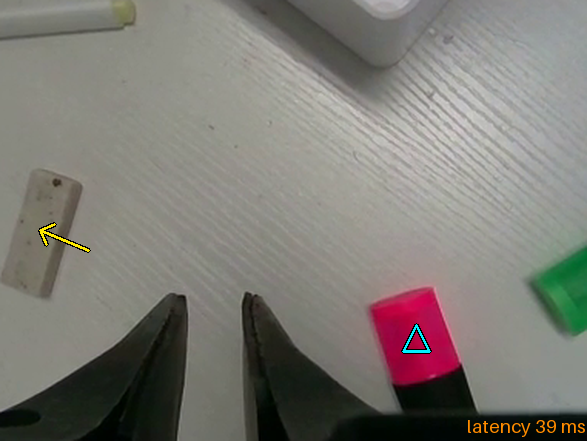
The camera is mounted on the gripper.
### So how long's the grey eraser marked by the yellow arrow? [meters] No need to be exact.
0.05 meters.

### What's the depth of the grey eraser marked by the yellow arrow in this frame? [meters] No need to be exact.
0.27 meters.

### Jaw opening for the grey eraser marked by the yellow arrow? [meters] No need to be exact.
0.02 meters.

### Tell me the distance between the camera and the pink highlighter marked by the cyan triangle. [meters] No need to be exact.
0.23 meters.

